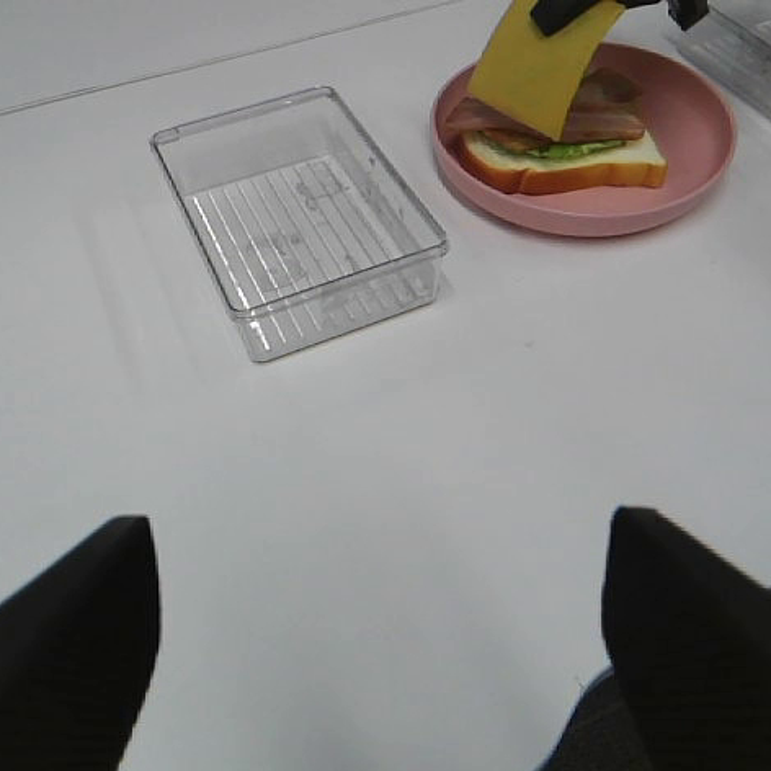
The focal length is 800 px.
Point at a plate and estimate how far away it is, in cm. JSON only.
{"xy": [686, 115], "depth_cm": 58.9}
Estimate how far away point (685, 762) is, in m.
0.096
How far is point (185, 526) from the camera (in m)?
0.403
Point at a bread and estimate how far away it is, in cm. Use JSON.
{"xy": [632, 164], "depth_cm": 54.5}
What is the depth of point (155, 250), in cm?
53.8
